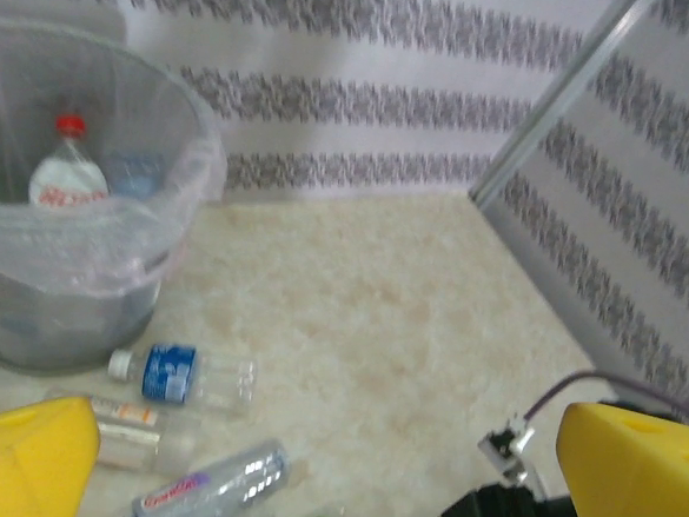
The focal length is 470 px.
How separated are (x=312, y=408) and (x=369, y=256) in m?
0.300

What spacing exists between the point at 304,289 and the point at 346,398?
0.177m

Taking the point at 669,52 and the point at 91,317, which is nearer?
the point at 91,317

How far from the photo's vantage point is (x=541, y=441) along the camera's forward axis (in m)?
0.691

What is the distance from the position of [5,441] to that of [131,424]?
0.429m

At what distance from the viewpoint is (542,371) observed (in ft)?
2.569

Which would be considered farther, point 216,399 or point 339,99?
point 339,99

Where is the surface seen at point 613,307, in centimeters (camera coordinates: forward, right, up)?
(84.2, 47.9, -8.8)

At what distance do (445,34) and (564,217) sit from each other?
434mm

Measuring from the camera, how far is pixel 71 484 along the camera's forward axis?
8.4 centimetres

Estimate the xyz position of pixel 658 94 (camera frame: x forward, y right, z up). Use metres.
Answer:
(0.739, 0.493, 0.257)

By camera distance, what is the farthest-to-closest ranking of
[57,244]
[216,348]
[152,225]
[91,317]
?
[216,348]
[91,317]
[152,225]
[57,244]

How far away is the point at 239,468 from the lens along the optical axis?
469mm

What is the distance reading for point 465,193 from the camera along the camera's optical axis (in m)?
1.042

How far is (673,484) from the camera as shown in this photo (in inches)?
2.68

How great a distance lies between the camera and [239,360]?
0.592m

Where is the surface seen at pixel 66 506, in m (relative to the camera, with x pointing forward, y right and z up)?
(0.084, -0.052, -0.046)

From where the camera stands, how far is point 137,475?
471 millimetres

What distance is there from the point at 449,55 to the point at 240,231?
41.8cm

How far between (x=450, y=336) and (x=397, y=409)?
0.175 m

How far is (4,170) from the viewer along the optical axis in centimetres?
48.9

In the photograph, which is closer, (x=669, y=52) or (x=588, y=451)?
(x=588, y=451)

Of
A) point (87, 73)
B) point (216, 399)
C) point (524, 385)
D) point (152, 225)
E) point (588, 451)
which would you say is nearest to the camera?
point (588, 451)
